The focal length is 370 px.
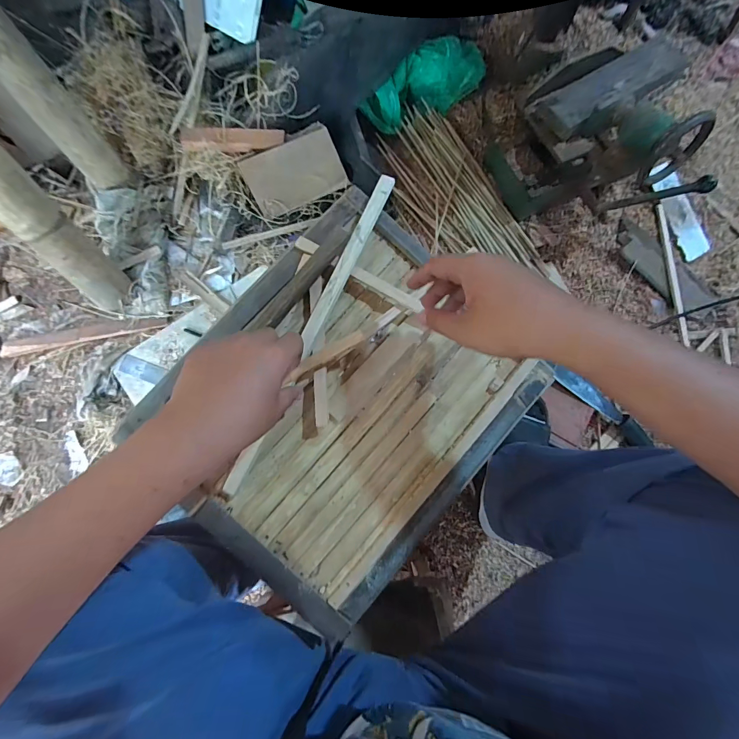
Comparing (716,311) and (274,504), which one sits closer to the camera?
(274,504)

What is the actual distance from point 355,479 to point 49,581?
0.265 metres

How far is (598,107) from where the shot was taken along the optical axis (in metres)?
0.630

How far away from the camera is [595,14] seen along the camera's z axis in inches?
34.03

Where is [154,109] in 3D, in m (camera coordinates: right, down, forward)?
(-0.443, -0.535, 0.755)

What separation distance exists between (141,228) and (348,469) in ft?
2.414

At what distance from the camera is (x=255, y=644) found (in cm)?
37.3

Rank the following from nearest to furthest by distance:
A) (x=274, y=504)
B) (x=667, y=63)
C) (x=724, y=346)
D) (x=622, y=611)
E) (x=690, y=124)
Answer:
(x=622, y=611), (x=274, y=504), (x=690, y=124), (x=667, y=63), (x=724, y=346)

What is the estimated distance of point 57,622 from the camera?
0.234 metres

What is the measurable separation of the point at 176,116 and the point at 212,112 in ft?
0.248

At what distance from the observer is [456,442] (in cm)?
42.8

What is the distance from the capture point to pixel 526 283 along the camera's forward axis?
0.841 feet

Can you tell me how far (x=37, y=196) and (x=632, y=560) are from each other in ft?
3.081

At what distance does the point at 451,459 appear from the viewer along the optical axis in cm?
41.9

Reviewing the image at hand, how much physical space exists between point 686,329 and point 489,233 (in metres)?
0.481

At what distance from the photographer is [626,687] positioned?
0.307m

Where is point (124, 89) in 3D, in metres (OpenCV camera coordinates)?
(-0.473, -0.541, 0.707)

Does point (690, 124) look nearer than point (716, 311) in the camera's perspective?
Yes

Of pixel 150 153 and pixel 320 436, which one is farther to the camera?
pixel 150 153

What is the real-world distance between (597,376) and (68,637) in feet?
1.380

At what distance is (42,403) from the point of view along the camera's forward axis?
2.548ft

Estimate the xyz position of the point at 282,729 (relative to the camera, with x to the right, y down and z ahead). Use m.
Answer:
(-0.081, 0.337, 0.342)

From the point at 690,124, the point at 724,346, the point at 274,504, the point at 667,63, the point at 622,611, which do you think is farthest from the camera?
the point at 724,346
